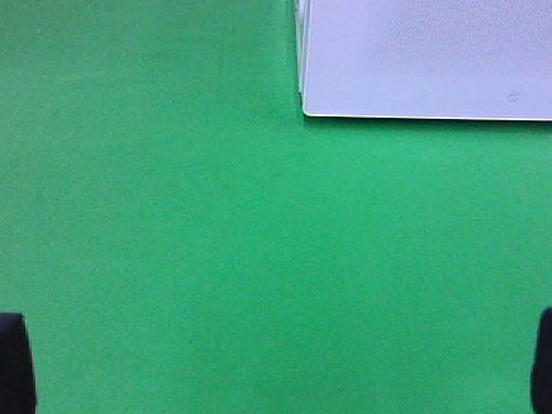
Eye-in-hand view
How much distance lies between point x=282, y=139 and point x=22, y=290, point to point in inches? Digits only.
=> 8.8
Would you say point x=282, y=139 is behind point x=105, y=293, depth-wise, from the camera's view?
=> Yes
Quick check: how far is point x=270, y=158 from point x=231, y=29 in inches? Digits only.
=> 7.3
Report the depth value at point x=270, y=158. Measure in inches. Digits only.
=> 19.4
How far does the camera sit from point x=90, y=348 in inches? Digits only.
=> 15.3
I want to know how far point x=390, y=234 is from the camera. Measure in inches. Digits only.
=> 17.3
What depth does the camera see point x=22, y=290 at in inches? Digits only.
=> 16.5
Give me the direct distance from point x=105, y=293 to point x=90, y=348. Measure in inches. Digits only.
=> 1.6
